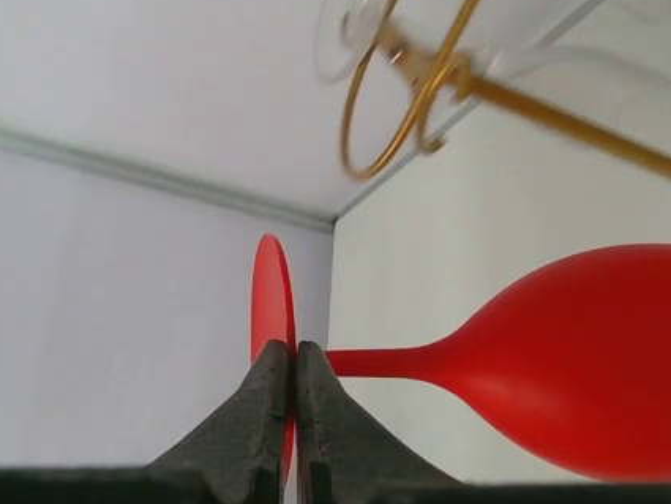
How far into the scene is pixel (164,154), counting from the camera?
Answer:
roughly 98.3 centimetres
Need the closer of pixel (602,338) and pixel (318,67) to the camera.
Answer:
pixel (602,338)
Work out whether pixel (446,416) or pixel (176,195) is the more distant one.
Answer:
pixel (176,195)
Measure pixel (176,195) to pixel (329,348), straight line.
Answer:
roughly 37.1 centimetres
